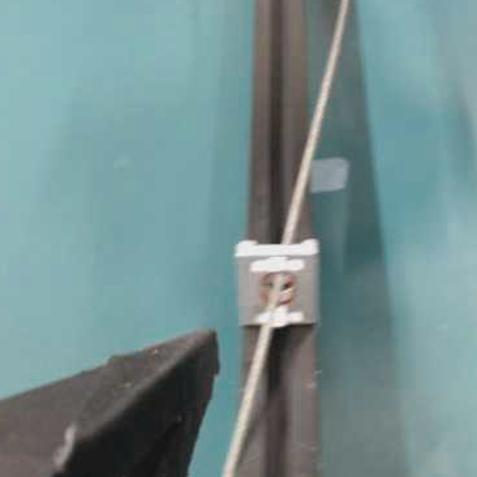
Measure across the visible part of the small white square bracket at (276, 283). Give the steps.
Physical span ≈ 2.0 cm
Endpoints: (237, 285), (316, 282)
Span in pixels = sqrt((316 - 237)^2 + (285 - 282)^2) = 79 px
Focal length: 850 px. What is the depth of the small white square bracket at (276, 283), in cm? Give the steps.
Distance = focal length * physical span / span in pixels = 850 * 2.0 / 79 = 21.5 cm
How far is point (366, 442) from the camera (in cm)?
24.6
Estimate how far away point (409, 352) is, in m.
0.269
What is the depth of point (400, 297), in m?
0.284
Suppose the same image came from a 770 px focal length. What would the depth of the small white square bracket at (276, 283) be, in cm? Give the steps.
Distance = focal length * physical span / span in pixels = 770 * 2.0 / 79 = 19.5 cm
